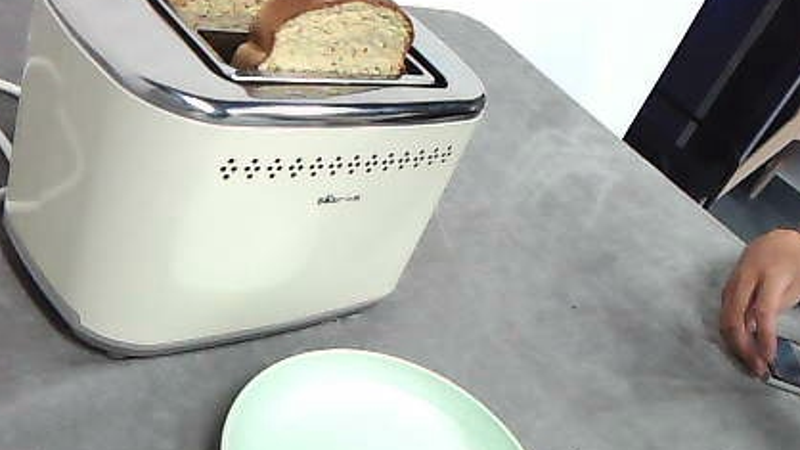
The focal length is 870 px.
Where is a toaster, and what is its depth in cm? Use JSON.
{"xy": [196, 203], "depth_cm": 43.5}
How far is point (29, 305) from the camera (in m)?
0.510
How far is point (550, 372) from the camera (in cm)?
67.9
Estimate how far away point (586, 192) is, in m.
0.956
